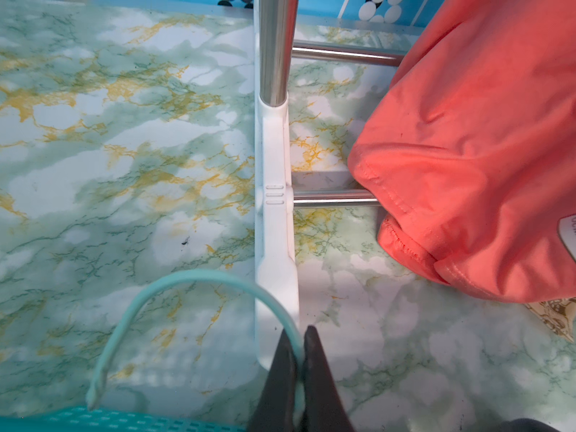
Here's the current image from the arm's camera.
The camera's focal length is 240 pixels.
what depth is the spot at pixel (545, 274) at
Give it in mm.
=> 187 mm.
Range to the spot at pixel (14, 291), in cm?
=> 19.0 cm.
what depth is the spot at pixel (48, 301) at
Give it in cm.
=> 19.2 cm.
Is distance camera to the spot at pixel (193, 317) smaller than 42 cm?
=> Yes.
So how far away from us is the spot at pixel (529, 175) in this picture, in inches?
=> 7.4 in.
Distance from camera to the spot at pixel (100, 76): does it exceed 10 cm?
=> Yes.
